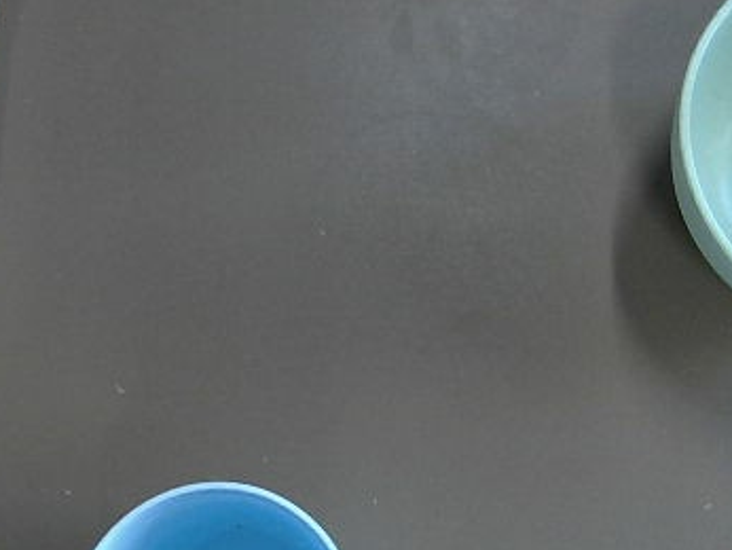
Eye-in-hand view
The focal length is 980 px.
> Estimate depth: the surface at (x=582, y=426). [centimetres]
It's 34.4 centimetres away.
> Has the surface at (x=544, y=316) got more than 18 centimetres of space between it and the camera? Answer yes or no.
yes
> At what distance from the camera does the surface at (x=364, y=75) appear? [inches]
It's about 14.6 inches away.
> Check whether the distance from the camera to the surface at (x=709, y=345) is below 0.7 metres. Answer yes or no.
yes
